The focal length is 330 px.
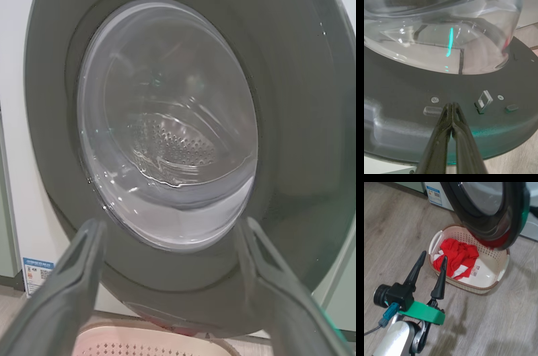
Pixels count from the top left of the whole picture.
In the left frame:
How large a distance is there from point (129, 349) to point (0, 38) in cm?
53.8

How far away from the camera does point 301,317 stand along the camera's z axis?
0.070m

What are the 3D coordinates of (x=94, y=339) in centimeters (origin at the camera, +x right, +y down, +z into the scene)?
(-14.0, 26.7, 54.5)

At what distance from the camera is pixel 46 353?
0.064 metres

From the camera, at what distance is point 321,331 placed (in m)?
0.066

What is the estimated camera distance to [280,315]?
7.3cm

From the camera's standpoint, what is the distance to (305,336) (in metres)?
0.066

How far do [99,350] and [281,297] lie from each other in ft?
1.870

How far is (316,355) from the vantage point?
62 millimetres

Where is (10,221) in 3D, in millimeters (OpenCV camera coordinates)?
(-326, 84, 647)

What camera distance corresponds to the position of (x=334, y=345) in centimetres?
6.3

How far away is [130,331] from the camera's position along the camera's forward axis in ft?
1.820
